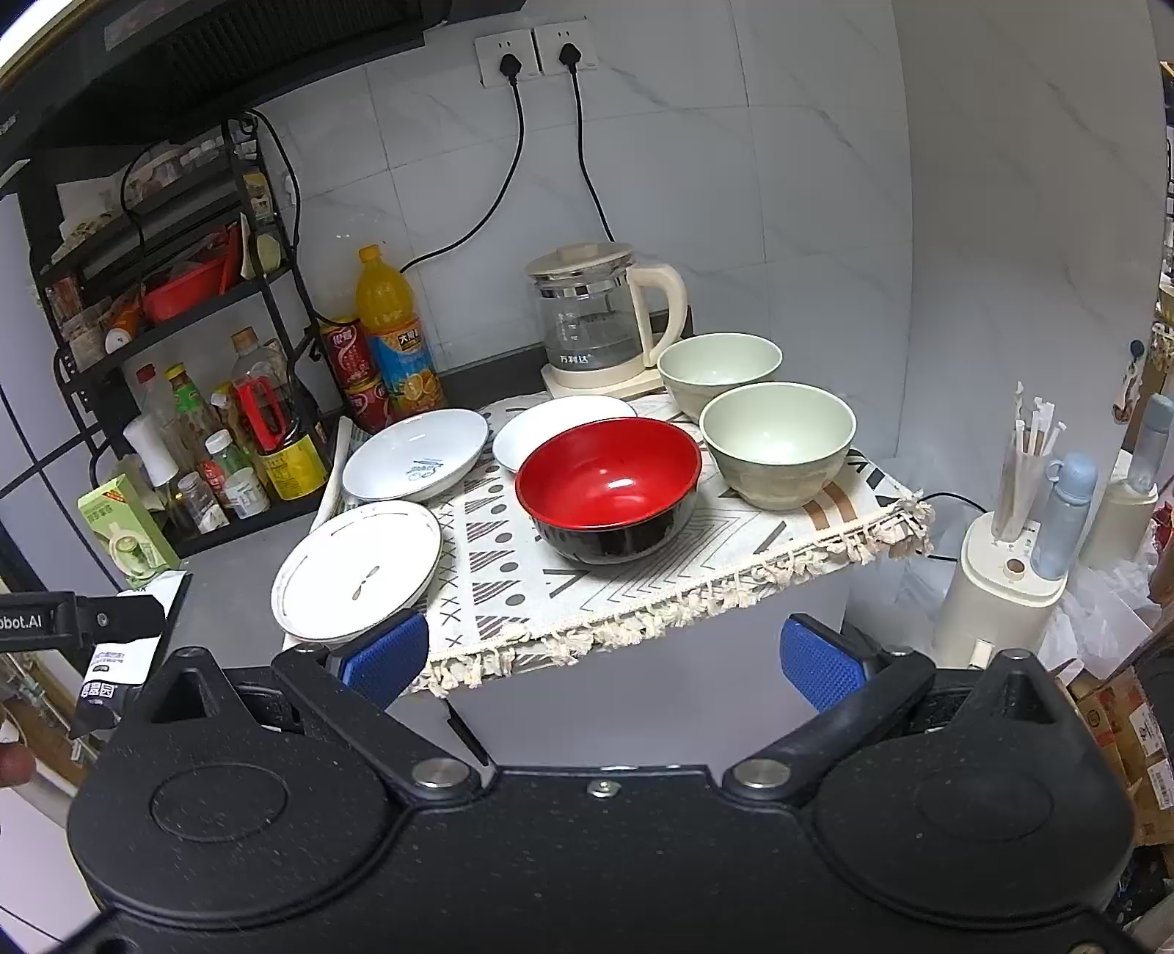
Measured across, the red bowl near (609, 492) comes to 15.3 centimeters.
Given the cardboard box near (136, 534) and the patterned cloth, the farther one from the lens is the cardboard box.
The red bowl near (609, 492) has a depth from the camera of 53.1 centimeters.
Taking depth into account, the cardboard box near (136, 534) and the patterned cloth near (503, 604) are 56.2 centimeters apart.
